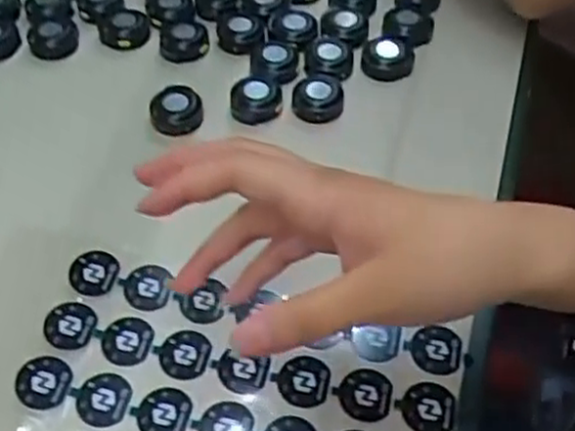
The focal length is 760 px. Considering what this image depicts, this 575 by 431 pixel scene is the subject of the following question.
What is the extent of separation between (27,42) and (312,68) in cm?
17.5

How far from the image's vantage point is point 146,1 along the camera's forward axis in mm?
496

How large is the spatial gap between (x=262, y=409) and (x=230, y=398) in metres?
0.015

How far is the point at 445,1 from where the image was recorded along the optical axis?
46.4cm

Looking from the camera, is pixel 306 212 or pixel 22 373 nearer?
pixel 306 212

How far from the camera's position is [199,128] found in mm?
432

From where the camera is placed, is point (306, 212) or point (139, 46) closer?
point (306, 212)

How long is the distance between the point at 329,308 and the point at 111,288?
0.144 m

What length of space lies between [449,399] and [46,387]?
173 millimetres

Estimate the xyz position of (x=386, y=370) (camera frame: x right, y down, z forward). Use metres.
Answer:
(0.044, 0.069, 0.336)

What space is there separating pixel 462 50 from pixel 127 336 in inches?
10.89

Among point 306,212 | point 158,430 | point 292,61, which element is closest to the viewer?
point 306,212

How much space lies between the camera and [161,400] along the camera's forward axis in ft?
1.071

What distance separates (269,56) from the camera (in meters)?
0.448

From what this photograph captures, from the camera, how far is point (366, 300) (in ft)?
0.820

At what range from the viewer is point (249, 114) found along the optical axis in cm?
42.1

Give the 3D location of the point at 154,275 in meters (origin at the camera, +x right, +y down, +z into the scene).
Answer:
(-0.064, 0.029, 0.364)

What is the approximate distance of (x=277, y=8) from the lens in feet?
1.565

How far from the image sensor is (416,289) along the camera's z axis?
0.250m

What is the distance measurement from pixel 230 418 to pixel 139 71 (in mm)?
232

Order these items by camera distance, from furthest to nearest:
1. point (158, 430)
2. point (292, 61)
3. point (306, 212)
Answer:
point (292, 61) > point (158, 430) > point (306, 212)

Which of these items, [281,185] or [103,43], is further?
[103,43]

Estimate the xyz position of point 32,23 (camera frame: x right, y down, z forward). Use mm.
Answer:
(-160, -120, 473)
